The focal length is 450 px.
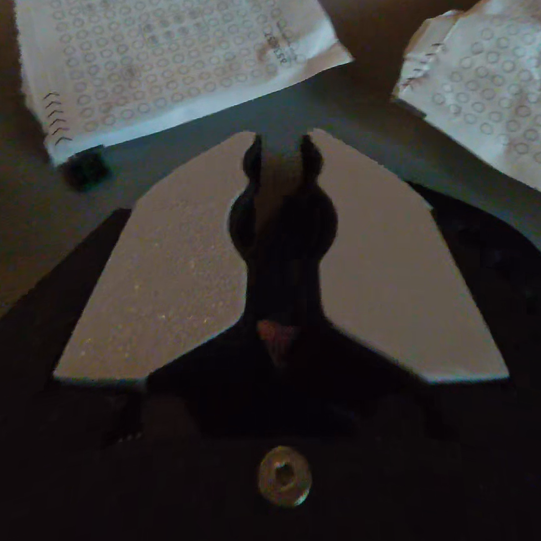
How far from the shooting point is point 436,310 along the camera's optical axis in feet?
0.246

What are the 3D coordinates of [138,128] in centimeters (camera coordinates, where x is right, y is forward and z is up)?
(-6.6, 21.6, 7.3)

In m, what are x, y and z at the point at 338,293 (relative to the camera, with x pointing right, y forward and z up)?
(0.012, 0.078, -0.003)

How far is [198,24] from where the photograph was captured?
0.232 m

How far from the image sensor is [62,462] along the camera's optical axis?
6.2cm

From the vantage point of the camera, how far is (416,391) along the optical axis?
67 millimetres

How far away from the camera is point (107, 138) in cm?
21.6

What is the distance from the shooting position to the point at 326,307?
2.99 inches

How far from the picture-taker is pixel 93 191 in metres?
0.214

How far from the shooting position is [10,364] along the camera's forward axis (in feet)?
0.231

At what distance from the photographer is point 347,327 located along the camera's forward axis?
73 millimetres
